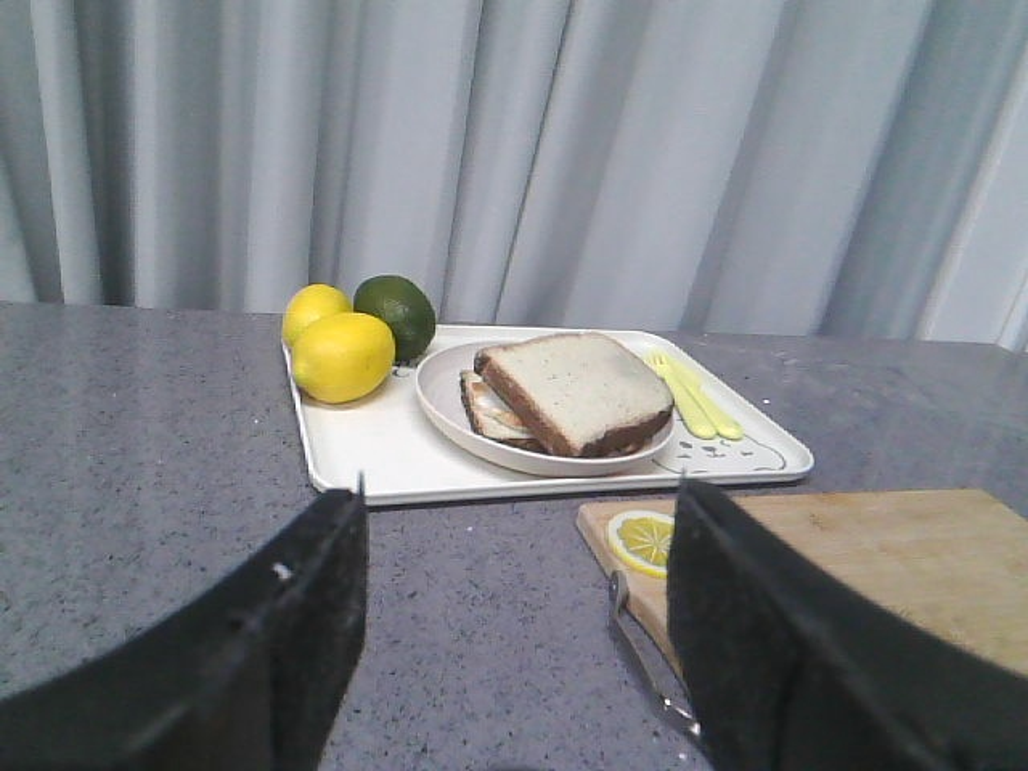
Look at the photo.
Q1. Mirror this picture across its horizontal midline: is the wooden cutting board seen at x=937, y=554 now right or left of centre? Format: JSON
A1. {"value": "right"}

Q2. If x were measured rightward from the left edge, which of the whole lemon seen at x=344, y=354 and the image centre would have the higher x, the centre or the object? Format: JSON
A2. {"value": "the centre"}

